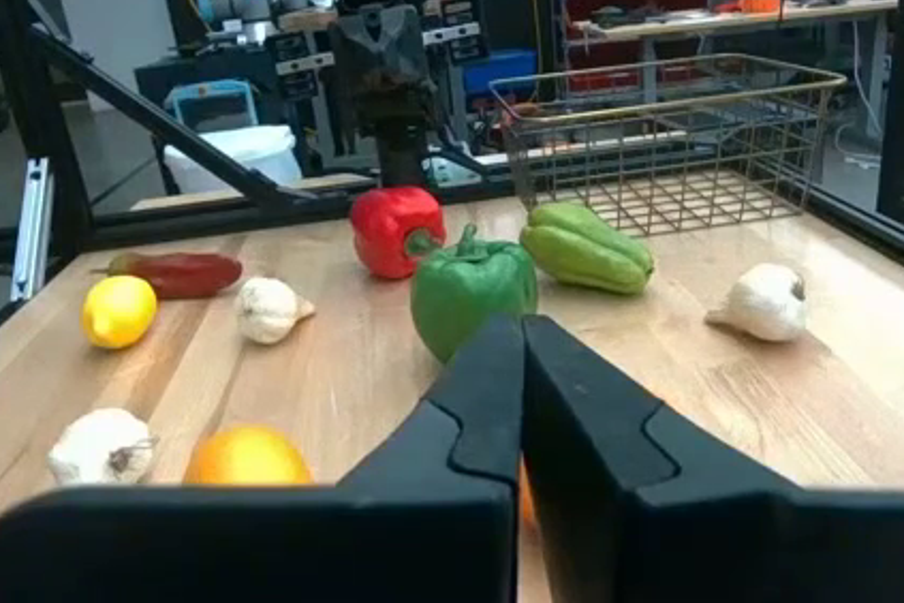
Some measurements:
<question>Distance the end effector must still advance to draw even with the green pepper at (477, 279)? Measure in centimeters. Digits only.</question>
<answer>27.3</answer>
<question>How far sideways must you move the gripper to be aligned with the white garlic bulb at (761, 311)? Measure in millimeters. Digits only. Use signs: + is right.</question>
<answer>173</answer>
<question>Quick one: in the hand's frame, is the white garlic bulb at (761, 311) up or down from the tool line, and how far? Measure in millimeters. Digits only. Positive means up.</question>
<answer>-144</answer>
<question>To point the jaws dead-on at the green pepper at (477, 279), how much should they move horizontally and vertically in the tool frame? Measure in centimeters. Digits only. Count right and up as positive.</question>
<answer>[-0.2, -11.8]</answer>
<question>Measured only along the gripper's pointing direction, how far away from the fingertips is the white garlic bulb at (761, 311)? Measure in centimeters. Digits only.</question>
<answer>28.1</answer>
